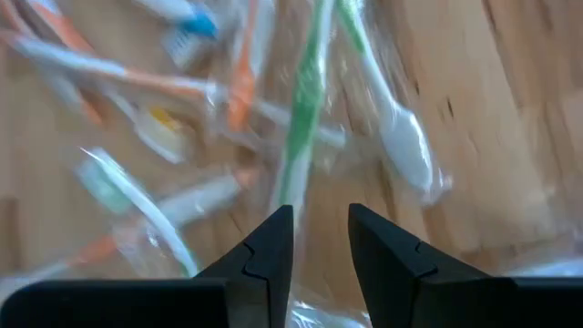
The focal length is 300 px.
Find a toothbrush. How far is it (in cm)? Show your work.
Location: (311, 76)
Edge pixels: (293, 110), (318, 115)
Size in the image = √((318 - 293)² + (115 - 110)²) = 25 px
True size ≈ 1.1 cm
Depth = focal length · true size / size in the image = 300 · 1.1 / 25 = 13.2 cm
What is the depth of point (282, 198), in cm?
13.3
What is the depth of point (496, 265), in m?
0.11
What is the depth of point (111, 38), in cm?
15.8
